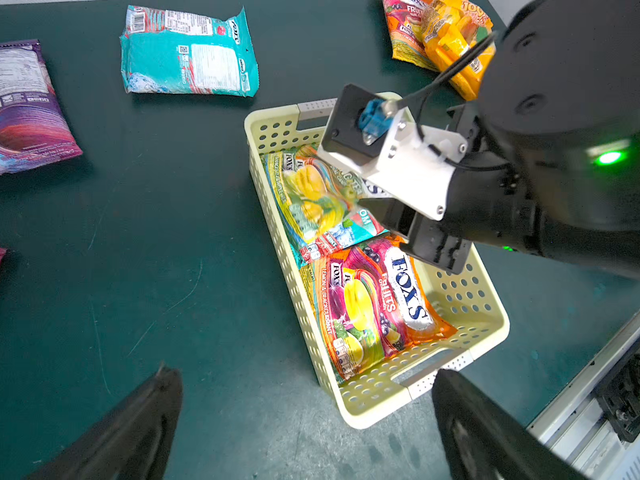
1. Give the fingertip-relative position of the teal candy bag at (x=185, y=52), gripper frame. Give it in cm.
left 15.8, up 12.6 and forward 34.8
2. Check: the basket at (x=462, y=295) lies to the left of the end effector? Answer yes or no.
No
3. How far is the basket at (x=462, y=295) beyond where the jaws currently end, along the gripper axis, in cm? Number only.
19.8
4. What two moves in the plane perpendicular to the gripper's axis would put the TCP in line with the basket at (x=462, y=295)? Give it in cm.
right 18.9 and down 12.5
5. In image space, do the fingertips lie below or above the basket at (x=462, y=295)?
Below
